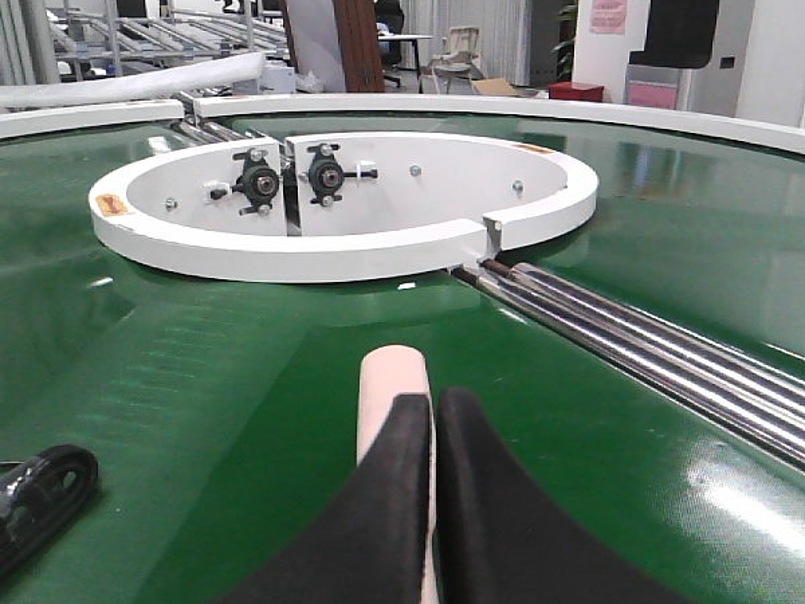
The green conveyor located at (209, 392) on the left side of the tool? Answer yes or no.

yes

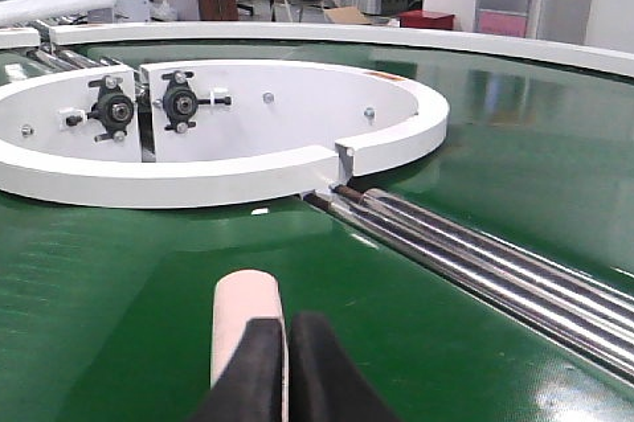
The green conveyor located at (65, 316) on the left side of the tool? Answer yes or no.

yes

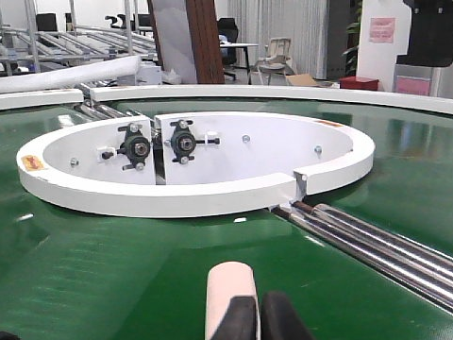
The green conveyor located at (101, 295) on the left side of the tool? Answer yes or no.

yes

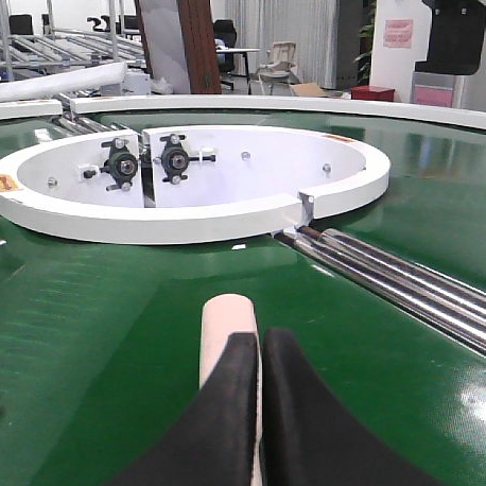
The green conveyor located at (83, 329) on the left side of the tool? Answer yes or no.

yes

